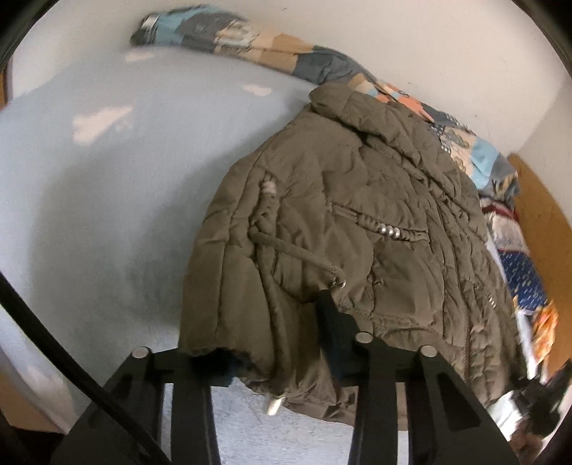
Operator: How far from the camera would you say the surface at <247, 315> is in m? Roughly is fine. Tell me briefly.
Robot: Depth: 0.09 m.
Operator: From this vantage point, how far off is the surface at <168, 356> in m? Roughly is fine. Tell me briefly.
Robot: 0.07 m, roughly.
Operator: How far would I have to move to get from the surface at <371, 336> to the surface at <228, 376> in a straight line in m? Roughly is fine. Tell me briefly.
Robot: approx 0.06 m
